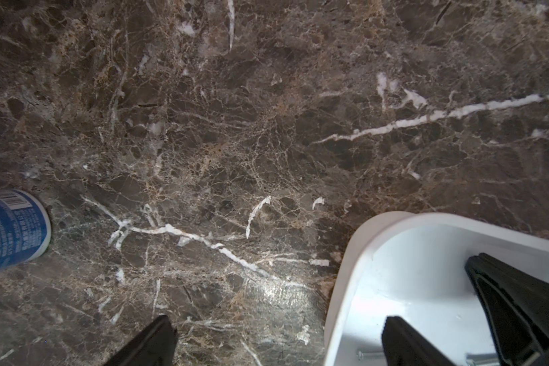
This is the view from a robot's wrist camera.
does the blue-lidded jar fall within 140 mm of gripper tips
Answer yes or no.
=> No
